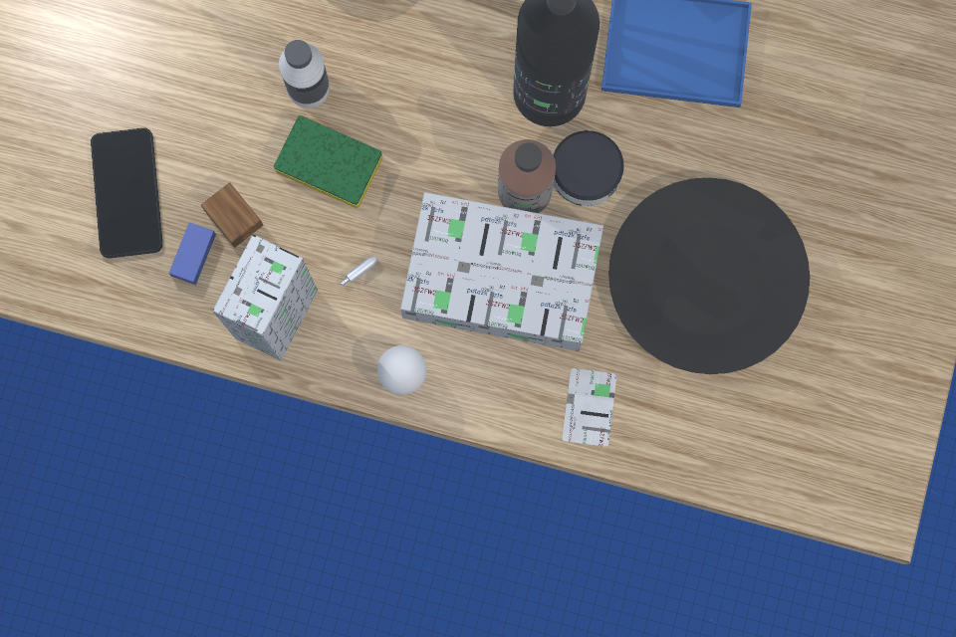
Find which of pixel (953, 570) and the tray at pixel (678, 50) lies farther from the camera. Reply in plain English. Pixel (953, 570), by depth.
What's the depth of the phone at pixel (126, 193) in this frame in meters? A rough figure will do. Reply in plain English. Looks like 2.0 m.
Please give distance of the block at pixel (232, 215) from the tray at pixel (678, 50). (Unit: meters) A rough figure will do. Reply in plain English. Best guess: 0.6 m.
Looking at this photo, what's the depth of the block at pixel (232, 215) in meters? A rough figure will do. Reply in plain English. 2.0 m or so.
Quick one: depth of pixel (153, 292) in meters? A rough figure will do. Reply in plain English. Maybe 2.0 m.
